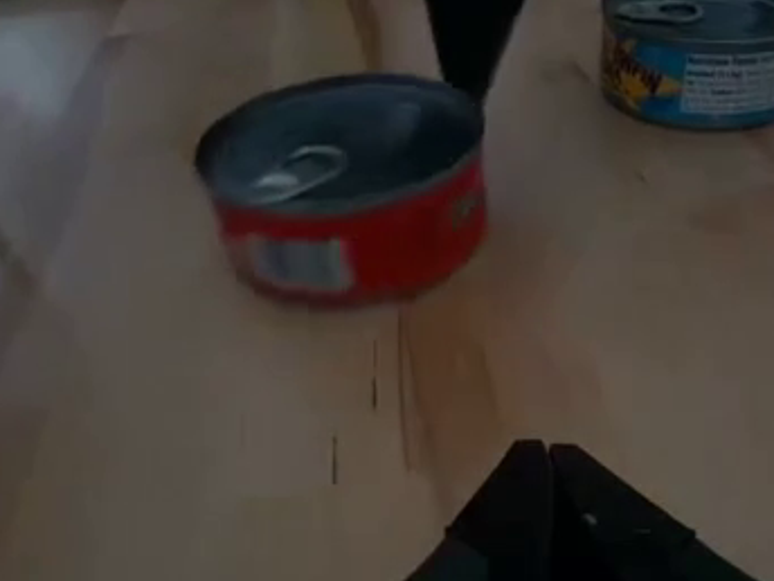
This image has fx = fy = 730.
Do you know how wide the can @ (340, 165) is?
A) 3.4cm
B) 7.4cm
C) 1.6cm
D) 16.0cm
B

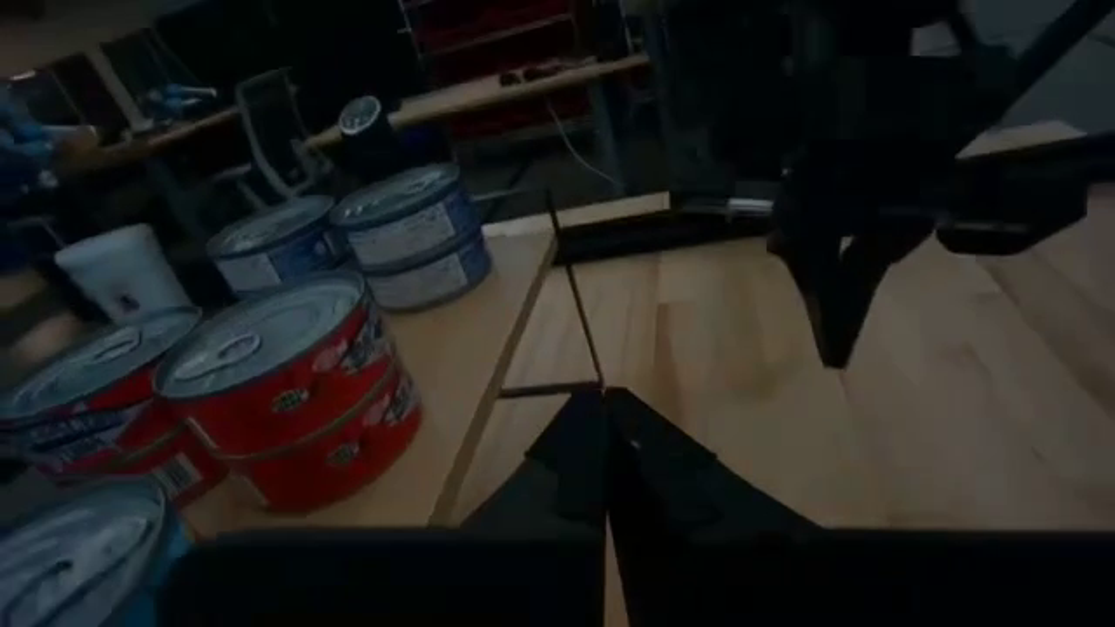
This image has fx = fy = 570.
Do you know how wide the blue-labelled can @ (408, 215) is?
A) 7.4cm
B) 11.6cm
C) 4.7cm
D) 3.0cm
A

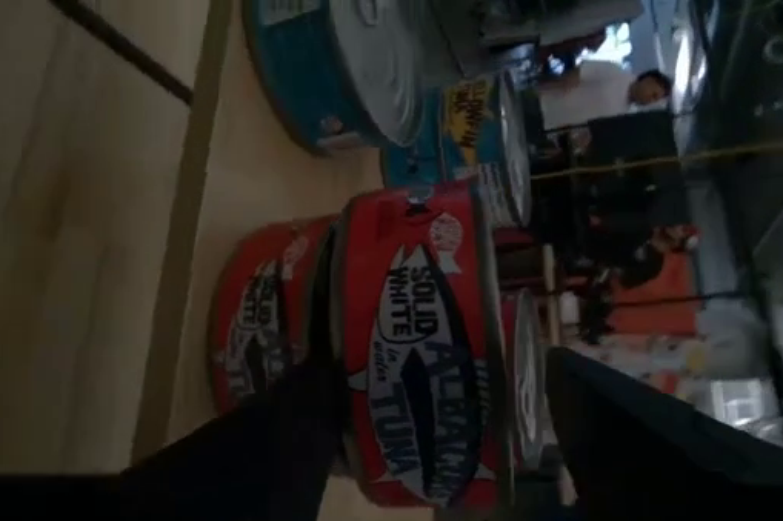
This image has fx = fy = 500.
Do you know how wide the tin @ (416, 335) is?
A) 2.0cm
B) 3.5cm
B

